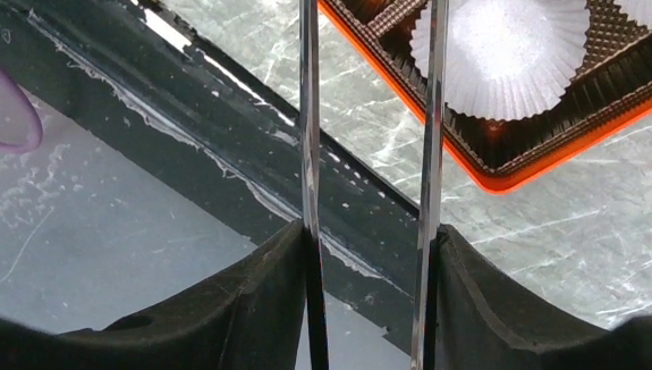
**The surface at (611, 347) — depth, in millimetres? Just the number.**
34

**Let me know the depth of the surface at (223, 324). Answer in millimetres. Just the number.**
77

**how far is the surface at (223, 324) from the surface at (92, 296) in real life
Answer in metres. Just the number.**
0.500

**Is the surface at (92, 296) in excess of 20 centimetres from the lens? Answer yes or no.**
yes

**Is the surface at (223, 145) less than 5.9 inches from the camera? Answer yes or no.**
no

